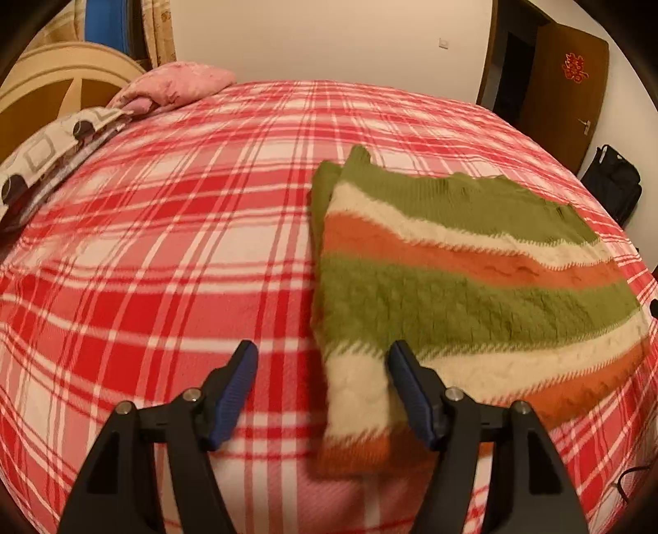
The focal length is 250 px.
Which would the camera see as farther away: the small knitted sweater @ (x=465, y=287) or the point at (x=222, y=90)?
the point at (x=222, y=90)
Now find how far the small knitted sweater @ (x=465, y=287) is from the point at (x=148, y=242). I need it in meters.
about 0.251m
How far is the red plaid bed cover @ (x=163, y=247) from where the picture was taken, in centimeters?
about 17.9cm
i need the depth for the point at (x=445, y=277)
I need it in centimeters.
about 14.1cm
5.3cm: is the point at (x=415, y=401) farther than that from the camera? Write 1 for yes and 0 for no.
1
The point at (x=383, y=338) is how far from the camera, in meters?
about 0.113m
